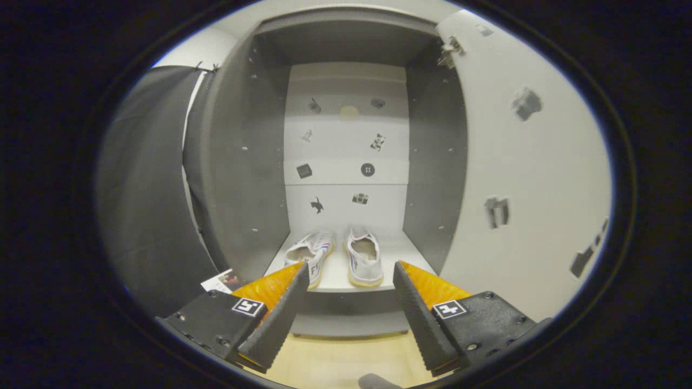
Seen from the camera, which is farther off, the grey shoe cabinet at (243, 162) or the spot at (320, 126)?
=> It would be the spot at (320, 126).
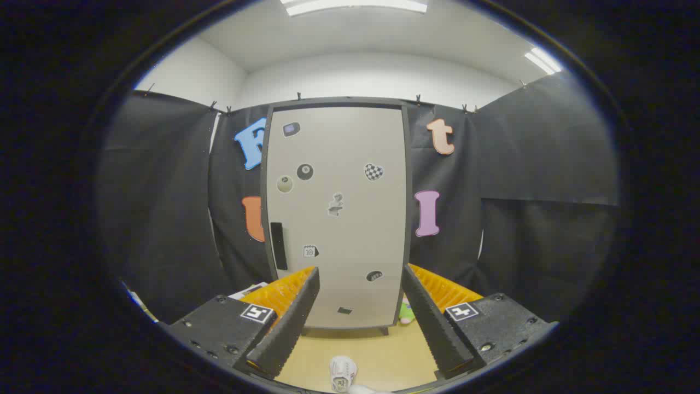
Seen from the camera, which is farther off, the spot at (390, 139) or the spot at (454, 220)?
=> It would be the spot at (454, 220).
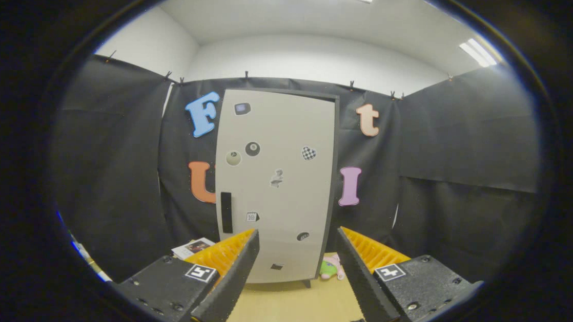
Seen from the camera, which is farther off, the spot at (207, 146) or the dark vertical handle at (226, 212)?
=> It would be the spot at (207, 146).
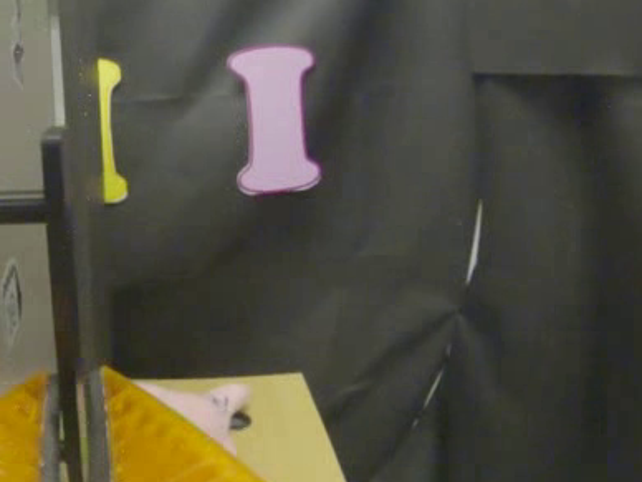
Seen from the camera, which is farther off, the spot at (444, 423) or the pink shoe at (209, 408)?
=> It would be the spot at (444, 423).
